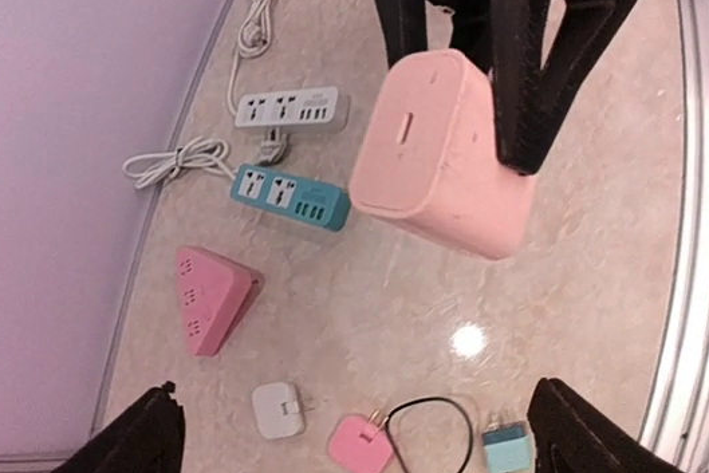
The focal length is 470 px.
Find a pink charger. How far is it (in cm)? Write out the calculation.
Location: (429, 173)
Edges: (426, 237), (482, 73)
Span in pixels = √((482 − 426)² + (237 − 73)²) = 173 px
True span ≈ 3.9 cm
Depth = focal length × true span / span in pixels = 470 × 3.9 / 173 = 10.6 cm
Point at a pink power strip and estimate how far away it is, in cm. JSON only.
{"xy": [215, 284], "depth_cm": 55.3}
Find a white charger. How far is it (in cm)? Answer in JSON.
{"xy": [280, 418], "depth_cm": 48.8}
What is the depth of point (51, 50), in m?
0.552
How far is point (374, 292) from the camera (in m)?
0.505
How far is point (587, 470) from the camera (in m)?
0.066
